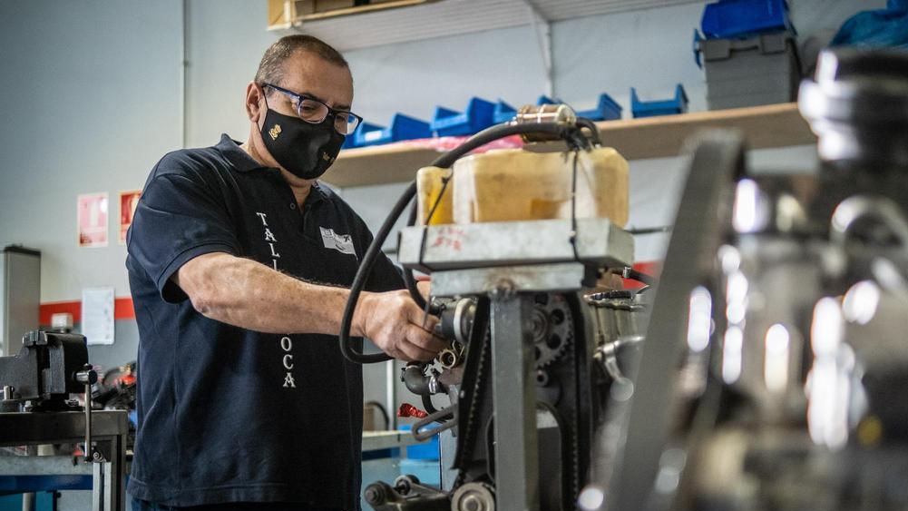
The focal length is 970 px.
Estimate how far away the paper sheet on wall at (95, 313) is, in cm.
498.4
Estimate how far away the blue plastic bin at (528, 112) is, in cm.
389.6
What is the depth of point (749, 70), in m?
3.639
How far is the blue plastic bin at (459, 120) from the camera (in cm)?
395.3
